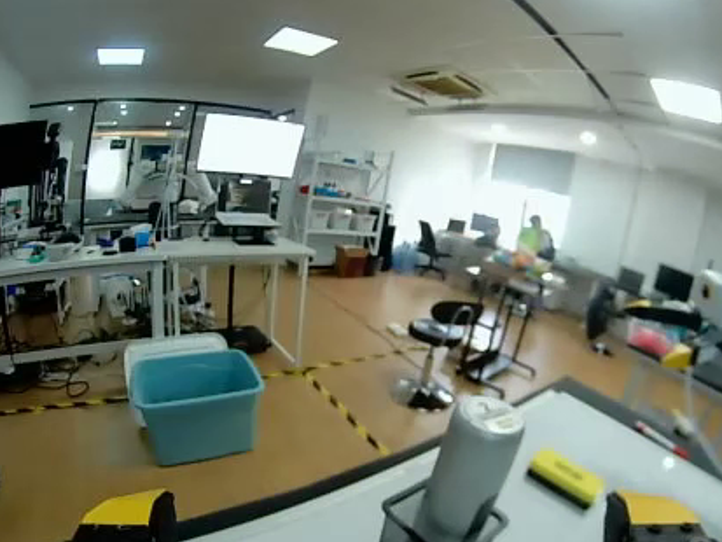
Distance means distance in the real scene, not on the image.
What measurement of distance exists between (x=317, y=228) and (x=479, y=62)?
2.709 metres

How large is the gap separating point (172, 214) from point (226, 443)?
1900 millimetres

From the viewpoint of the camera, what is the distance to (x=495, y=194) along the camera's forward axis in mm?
5177

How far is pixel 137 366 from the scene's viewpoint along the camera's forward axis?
134.5cm

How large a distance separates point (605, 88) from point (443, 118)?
2633mm

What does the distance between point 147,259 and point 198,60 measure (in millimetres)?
3537

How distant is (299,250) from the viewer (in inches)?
78.16

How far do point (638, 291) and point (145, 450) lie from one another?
15.596ft

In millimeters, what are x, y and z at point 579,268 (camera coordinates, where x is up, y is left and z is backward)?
(130, -2747, -4135)

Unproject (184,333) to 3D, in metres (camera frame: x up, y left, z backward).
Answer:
(-0.383, 1.233, -2.346)

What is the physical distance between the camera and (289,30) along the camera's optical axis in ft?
9.400

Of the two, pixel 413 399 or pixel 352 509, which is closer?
pixel 352 509

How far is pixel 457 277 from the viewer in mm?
5215

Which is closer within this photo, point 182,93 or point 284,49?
point 284,49

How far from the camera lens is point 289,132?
2132 millimetres

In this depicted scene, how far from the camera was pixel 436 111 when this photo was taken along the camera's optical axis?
4.821 meters

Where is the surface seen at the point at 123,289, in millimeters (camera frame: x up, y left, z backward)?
(-60, 1966, -2614)

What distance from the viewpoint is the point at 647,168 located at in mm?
3441

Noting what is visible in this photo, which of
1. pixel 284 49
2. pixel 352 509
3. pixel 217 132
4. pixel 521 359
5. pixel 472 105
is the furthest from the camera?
pixel 472 105

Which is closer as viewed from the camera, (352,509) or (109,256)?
(352,509)

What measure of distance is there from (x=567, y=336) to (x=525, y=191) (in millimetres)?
2177

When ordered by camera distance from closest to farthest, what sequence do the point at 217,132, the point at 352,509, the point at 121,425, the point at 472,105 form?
1. the point at 352,509
2. the point at 121,425
3. the point at 217,132
4. the point at 472,105

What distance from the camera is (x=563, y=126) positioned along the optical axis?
3795 millimetres
